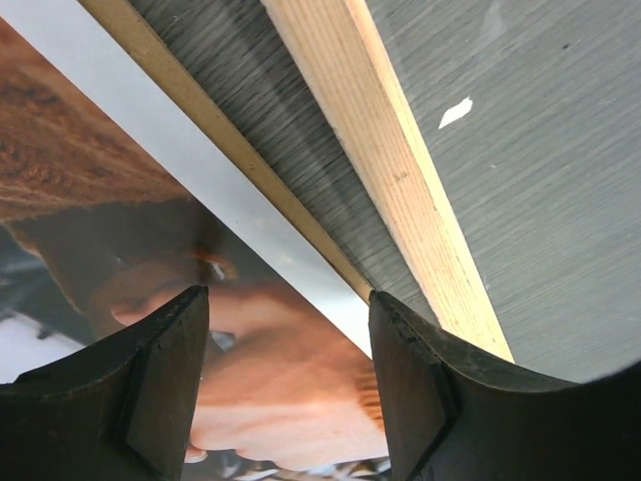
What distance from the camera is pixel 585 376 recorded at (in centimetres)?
22.3

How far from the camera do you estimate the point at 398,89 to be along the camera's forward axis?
121 millimetres

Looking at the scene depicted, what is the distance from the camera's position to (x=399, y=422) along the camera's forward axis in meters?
0.11

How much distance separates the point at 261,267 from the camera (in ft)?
0.49

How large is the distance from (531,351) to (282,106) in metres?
0.16

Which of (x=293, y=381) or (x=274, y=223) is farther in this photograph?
(x=293, y=381)

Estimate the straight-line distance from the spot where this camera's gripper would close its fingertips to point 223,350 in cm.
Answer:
4.6

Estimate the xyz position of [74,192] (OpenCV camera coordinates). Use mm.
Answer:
(-73, -14, 124)

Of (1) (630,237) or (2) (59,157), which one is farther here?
(1) (630,237)

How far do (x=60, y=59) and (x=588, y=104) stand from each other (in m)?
0.15

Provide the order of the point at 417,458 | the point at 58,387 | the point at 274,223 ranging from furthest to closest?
the point at 274,223 → the point at 417,458 → the point at 58,387

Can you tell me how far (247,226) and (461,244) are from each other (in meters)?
0.07

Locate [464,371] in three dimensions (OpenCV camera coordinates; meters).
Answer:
(0.025, 0.023, 0.078)

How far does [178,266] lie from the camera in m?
0.14

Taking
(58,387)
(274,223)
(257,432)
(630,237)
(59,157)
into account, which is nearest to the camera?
(58,387)

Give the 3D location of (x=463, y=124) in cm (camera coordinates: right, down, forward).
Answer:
(4.3, -3.5, 13.3)

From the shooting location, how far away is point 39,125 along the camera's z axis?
110mm

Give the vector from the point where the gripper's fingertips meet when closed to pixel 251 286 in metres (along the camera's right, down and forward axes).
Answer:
(-0.013, -0.002, 0.005)

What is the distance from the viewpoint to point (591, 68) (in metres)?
0.13

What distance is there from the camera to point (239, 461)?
0.760 feet

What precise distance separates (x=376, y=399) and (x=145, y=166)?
150 millimetres

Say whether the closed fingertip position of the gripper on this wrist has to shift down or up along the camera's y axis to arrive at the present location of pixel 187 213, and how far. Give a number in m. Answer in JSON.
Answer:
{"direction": "up", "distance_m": 0.027}

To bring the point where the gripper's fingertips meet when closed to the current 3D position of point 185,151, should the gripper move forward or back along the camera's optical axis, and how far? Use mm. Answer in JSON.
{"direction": "back", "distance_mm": 29}

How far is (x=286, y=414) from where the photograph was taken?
8.21 inches

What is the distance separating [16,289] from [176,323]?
79mm

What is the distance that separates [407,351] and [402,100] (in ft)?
0.22

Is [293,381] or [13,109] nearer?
[13,109]
